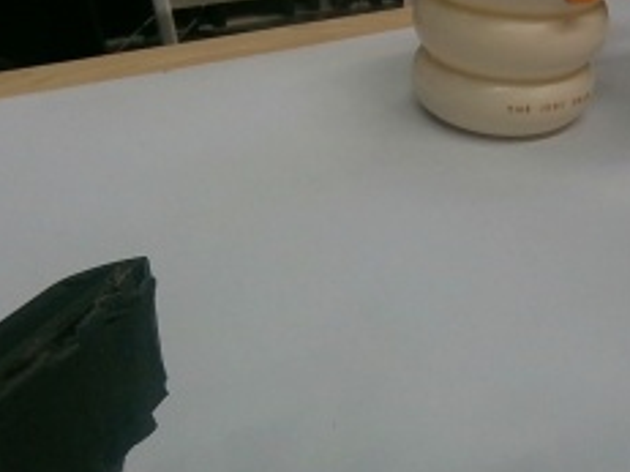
Estimate how far the spot at (486, 165) lies from the cup at (514, 45) in the physical scene.

5.9cm

Is it the case that the cup at (514, 45) is closer to the camera than the spot at (282, 282)?

Nope

Distance between the spot at (192, 208) and the spot at (358, 107) please

12.3cm

